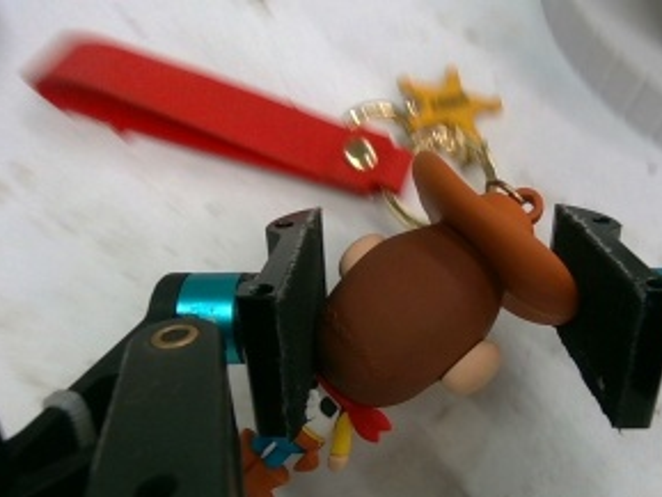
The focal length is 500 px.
To make the orange hat as far from the camera as the gold star charm, which way would the orange hat need to move, away from the camera or toward the camera? Away from the camera
After the wrist spins the camera 180 degrees about its viewing axis, where does the gold star charm appear, left or right? Left
Is the orange hat most distant from the right or left edge of the photo? Left
Which half of the photo should I crop off to remove the orange hat, right or left? Right
